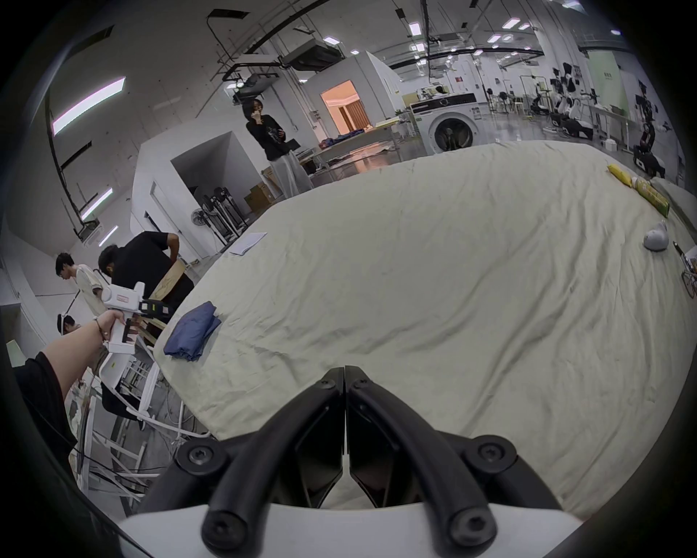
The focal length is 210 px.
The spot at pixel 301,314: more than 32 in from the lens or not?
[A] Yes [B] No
B
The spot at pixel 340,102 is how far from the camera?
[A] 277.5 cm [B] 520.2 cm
B
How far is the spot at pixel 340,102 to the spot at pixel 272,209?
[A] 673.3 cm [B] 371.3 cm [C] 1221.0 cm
A
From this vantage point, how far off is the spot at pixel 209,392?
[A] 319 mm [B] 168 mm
A
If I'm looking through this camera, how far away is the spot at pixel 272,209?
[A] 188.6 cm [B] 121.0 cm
B
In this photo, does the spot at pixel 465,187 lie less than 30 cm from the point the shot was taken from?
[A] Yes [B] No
B
